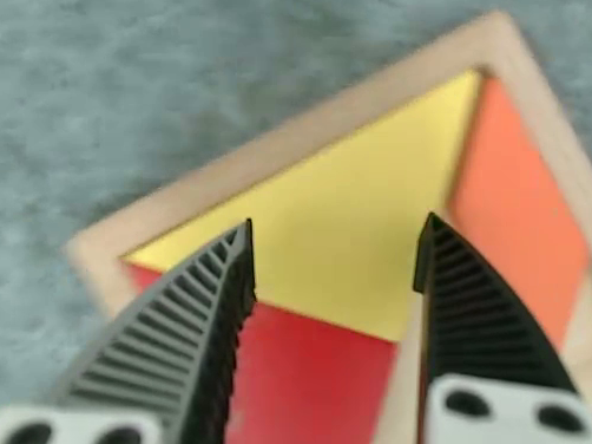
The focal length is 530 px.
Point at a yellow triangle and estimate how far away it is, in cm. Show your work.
Position in the image: (337, 220)
Opposite edges: (300, 163), (395, 339)
Apparent size = sqrt((395 - 300)**2 + (339 - 163)**2) = 200 px
Actual size ~ 5.0 cm
Depth = focal length * actual size / apparent size = 530 * 5.0 / 200 = 13.2 cm
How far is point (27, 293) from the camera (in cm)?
14.1
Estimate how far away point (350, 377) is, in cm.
13.5
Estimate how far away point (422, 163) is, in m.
0.132
